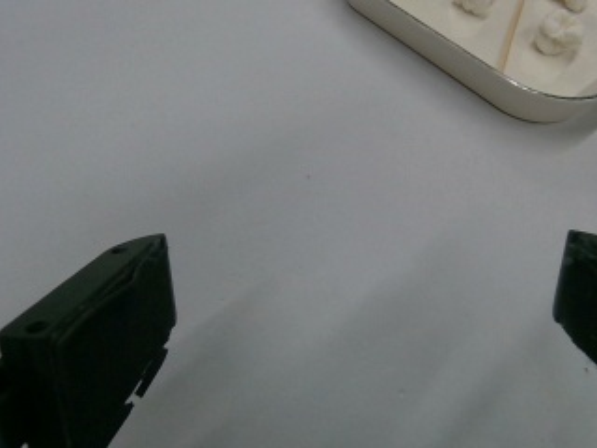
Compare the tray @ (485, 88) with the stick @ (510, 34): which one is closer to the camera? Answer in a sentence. It's the tray.
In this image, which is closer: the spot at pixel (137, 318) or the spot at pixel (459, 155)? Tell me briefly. Looks like the spot at pixel (137, 318).
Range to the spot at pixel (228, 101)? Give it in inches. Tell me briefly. Maybe 6.8 inches.
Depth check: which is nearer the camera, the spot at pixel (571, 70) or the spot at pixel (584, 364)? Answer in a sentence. The closer one is the spot at pixel (584, 364).
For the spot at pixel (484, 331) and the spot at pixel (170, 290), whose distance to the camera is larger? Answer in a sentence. The spot at pixel (484, 331) is deeper.
